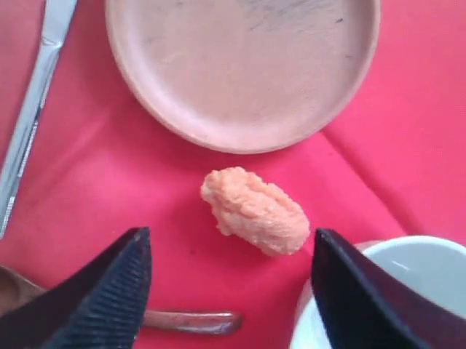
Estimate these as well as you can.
Identify the direction, left or right, in which the cloth near [377, 176] must move to be horizontally centred in the picture.
A: left B: right

A: left

Judging by the photo, are the gripper fingertips left of the cup near [429, 263] or right of it?
A: right B: left

B: left

Image question: is the cloth near [377, 176] up or down from the cup near [429, 263]?
A: down B: up

B: up

Hey, if I nudge the gripper 0.1 m forward, are the fingertips going to end up short of the cup near [429, 263]?
A: Yes B: No

B: No

